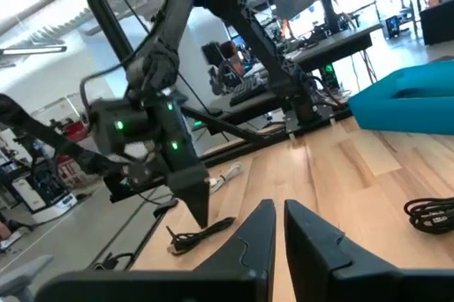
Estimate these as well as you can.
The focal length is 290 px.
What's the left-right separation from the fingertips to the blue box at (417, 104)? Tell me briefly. For the blue box: 25.0 cm to the right.
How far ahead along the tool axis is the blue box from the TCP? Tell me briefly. The blue box is 36.5 cm ahead.
